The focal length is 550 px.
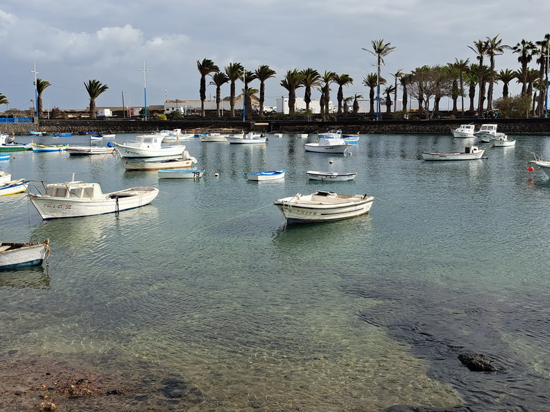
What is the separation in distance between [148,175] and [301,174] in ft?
53.3

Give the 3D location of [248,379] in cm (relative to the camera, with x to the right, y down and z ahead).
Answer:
(-67, 428, 1377)

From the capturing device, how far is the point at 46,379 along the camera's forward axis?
43.7 feet

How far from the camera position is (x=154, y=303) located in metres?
19.3

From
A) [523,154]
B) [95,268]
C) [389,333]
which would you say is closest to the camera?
[389,333]

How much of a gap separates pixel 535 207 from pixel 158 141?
42.8 m

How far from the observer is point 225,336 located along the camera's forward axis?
16476 millimetres

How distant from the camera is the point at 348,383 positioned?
13.7 m

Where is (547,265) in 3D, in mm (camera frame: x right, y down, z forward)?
(11717, 2561, 24681)

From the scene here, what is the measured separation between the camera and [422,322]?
17.7m

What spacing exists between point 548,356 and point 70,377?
12.5m

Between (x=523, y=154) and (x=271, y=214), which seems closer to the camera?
(x=271, y=214)

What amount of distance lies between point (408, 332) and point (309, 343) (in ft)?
10.3

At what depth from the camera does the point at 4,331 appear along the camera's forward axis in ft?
54.1

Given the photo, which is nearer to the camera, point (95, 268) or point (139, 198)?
point (95, 268)

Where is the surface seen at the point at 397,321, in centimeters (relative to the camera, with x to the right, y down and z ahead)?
(382, 363, 1782)

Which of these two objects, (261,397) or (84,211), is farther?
(84,211)

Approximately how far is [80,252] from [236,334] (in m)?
12.8

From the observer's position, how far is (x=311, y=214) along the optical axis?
31.4 meters

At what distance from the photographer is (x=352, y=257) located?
2590 centimetres

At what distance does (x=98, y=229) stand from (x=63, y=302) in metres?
12.3

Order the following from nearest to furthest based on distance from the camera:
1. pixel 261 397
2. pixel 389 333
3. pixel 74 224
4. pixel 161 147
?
1. pixel 261 397
2. pixel 389 333
3. pixel 74 224
4. pixel 161 147

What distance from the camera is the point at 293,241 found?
2870cm
